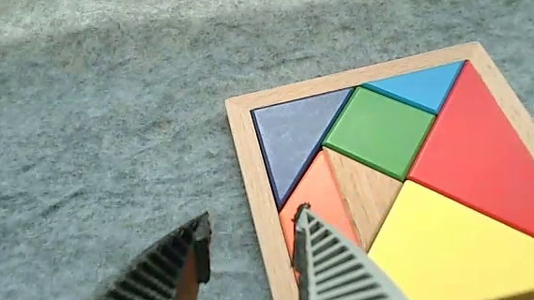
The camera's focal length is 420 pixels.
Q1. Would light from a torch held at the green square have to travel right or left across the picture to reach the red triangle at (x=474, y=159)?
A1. Right.

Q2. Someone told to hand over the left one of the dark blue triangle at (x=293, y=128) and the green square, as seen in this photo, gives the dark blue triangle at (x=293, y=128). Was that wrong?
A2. No.

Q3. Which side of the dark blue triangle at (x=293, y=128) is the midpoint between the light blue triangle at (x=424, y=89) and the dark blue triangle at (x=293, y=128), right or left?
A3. Right.

